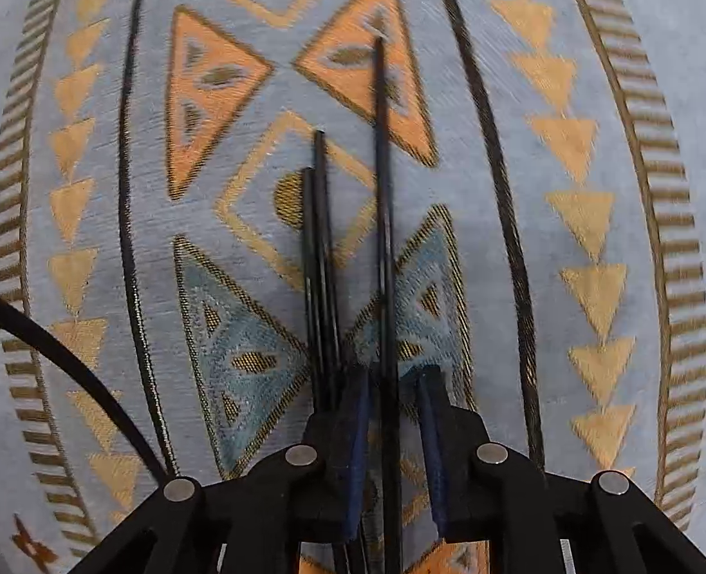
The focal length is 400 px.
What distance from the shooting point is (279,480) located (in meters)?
0.074

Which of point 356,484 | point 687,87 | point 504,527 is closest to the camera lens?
point 504,527

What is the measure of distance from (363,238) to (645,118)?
0.124 meters

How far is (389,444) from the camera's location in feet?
0.401

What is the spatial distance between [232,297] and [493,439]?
0.099m

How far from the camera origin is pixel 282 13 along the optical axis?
0.125 meters

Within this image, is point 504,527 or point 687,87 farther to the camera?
point 687,87

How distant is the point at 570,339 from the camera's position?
12.0 cm

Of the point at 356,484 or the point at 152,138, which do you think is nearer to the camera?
the point at 356,484

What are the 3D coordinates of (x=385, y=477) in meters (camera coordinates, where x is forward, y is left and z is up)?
(0.123, -0.010, -0.064)

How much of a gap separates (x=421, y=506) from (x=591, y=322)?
8.8 centimetres

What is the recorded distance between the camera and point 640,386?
11.8cm

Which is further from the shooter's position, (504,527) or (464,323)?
(464,323)

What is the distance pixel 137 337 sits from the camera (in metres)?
0.128

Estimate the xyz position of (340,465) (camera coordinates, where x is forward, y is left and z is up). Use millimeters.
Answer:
(80, 3, -39)

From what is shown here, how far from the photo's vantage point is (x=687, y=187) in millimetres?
116

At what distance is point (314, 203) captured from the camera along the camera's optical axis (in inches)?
4.86

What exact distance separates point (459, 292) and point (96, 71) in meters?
0.175

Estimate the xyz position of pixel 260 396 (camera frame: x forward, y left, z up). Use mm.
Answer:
(126, 31, -36)

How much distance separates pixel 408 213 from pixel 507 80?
6.2 cm

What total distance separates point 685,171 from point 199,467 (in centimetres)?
22.4

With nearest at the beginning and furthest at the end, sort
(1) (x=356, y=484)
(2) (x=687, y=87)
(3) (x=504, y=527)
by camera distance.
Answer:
(3) (x=504, y=527) < (1) (x=356, y=484) < (2) (x=687, y=87)

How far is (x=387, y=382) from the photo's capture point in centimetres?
12.2
